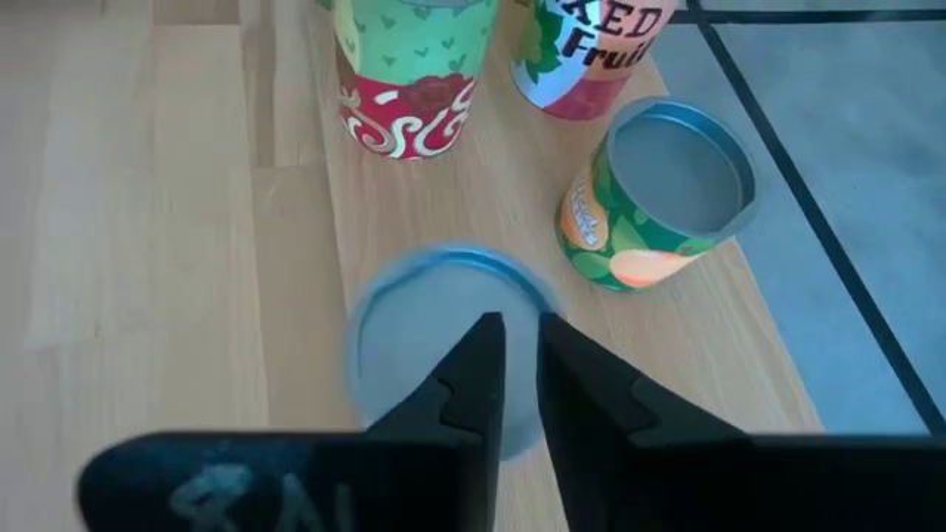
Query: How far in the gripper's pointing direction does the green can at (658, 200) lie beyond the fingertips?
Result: 8 cm
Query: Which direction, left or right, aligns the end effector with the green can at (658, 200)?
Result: Right
